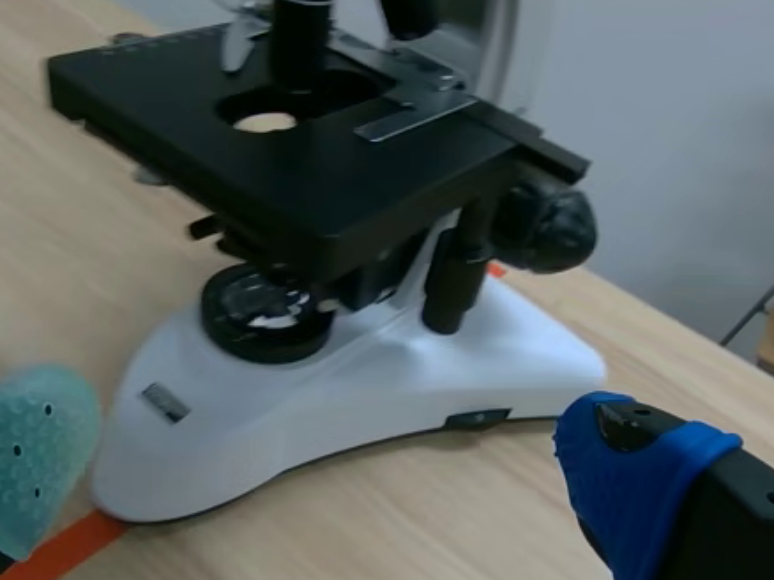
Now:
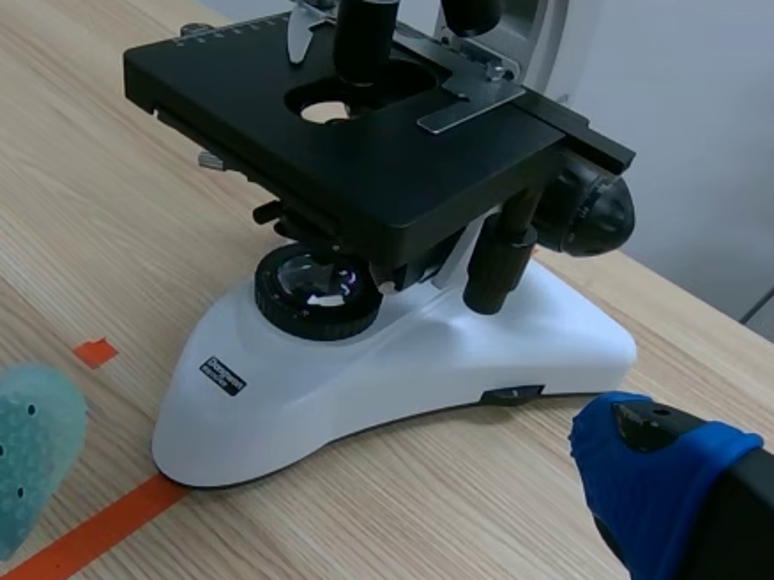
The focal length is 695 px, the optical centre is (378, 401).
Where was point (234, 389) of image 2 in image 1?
[177, 416]
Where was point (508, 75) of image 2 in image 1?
[458, 85]
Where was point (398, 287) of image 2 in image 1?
[351, 307]
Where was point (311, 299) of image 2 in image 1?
[258, 321]
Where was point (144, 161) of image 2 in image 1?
[100, 184]
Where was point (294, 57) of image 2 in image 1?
[229, 66]
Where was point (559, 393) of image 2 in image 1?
[526, 417]
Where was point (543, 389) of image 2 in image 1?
[509, 413]
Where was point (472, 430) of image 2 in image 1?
[436, 457]
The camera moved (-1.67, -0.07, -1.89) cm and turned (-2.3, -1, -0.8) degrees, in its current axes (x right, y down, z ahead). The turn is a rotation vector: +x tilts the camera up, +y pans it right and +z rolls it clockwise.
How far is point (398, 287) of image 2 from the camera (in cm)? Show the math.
Match in image 1: (351, 307)
Lens distortion: small
With the camera's turn undone = (351, 307) rotated by (2.3, 1, 0.8) degrees = (365, 278)
Parallax in x = 365 - 398 = -33 px
Pixels from centre = 365 - 378 = -13 px
Depth = (focal length * move right - pixels from centre * move ahead) / parallax = (695 * (-1.67) - (-13) * (-1.89)) / (-33) = (-1160.65 - 24.57) / (-33) = -1185.22 / (-33) = 35.9 cm
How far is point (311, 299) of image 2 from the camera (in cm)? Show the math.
Match in image 1: (258, 321)
Lens distortion: small
With the camera's turn undone = (258, 321) rotated by (2.3, 1, 0.8) degrees = (271, 291)
Parallax in x = 271 - 311 = -40 px
Pixels from centre = 271 - 378 = -107 px
Depth = (focal length * move right - pixels from centre * move ahead) / parallax = (695 * (-1.67) - (-107) * (-1.89)) / (-40) = (-1160.65 - 202.23) / (-40) = -1362.88 / (-40) = 34.1 cm
